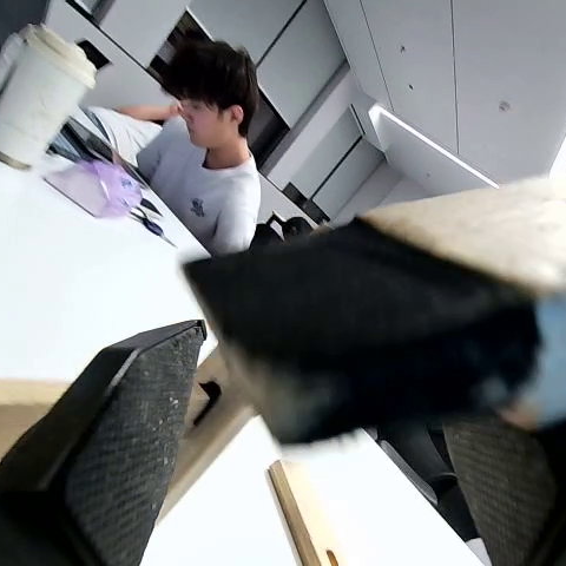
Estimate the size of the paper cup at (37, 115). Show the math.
Physical span: about 18.5 cm
Edge pixels: (18, 168), (65, 40)
Span in the image = sqrt((65 - 18)^2 + (168 - 40)^2) = 136 px
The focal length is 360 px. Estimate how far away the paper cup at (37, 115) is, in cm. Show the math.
Depth = focal length * physical span / span in the image = 360 * 18.5 / 136 = 49.0 cm
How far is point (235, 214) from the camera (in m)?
0.97
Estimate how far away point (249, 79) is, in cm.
91.3
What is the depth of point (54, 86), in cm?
46.7
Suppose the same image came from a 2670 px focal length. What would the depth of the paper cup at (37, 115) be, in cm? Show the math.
Depth = focal length * physical span / span in the image = 2670 * 18.5 / 136 = 363.2 cm
